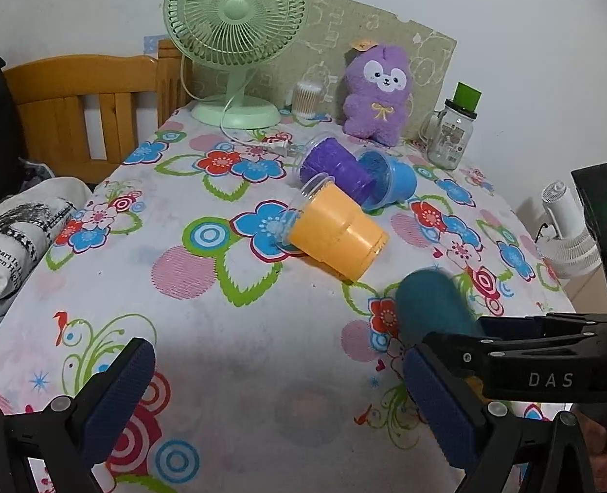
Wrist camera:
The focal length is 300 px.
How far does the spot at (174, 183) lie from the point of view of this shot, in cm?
About 32.5 centimetres from the camera.

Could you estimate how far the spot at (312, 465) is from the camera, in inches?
5.8 inches.

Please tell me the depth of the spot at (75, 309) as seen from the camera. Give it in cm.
About 17.9 centimetres.

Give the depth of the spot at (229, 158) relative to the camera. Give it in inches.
Estimated at 15.6 inches.

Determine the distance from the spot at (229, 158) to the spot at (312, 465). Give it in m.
My estimate is 0.373 metres.

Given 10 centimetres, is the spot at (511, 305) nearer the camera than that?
Nope

